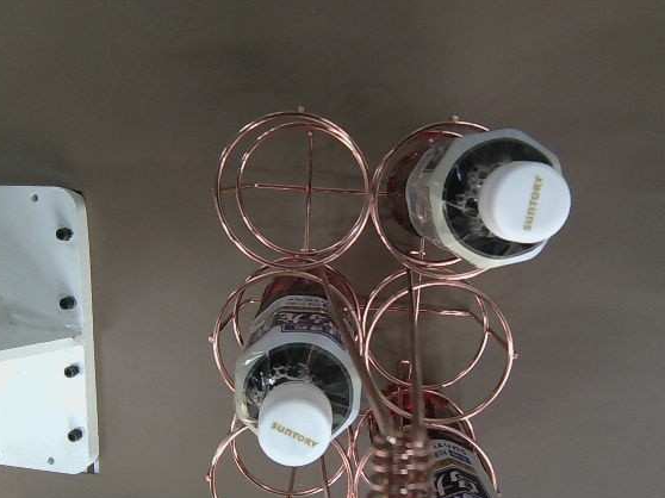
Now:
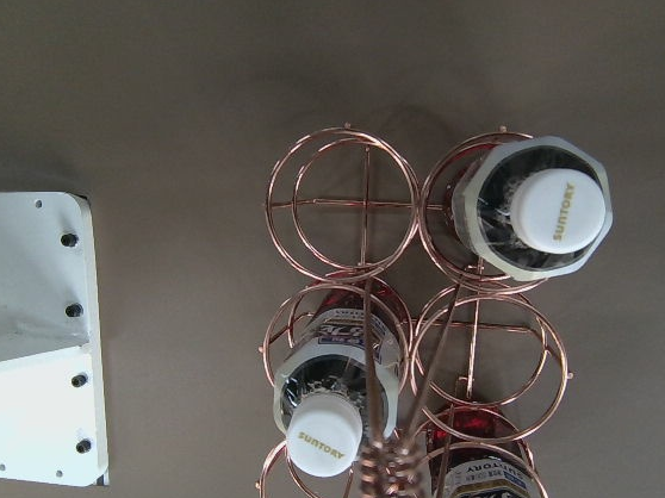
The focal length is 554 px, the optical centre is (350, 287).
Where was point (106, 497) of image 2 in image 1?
[96, 484]
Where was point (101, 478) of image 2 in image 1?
[92, 466]
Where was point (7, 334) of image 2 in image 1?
[2, 324]
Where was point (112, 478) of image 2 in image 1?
[102, 466]
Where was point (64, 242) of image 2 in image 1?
[59, 236]
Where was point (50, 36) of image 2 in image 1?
[49, 35]
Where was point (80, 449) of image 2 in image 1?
[71, 438]
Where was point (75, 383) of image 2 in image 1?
[68, 373]
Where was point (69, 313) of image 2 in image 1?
[63, 305]
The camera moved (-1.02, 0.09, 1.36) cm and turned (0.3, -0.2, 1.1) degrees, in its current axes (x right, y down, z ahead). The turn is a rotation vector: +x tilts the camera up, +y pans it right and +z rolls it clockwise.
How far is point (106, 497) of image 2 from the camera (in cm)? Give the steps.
Match in image 1: (96, 484)
Lens distortion: small
Without the rotation = (96, 484) rotated by (-0.3, 0.2, -1.1) degrees = (102, 492)
Parallax in y = 492 − 497 = -5 px, too small to triangulate
Estimated depth ≈ 49.3 cm
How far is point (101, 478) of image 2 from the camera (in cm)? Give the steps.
Match in image 1: (92, 466)
Lens distortion: small
Without the rotation = (92, 466) rotated by (-0.3, 0.2, -1.1) degrees = (97, 474)
Parallax in x = 97 − 101 = -4 px, too small to triangulate
Estimated depth ≈ 48.8 cm
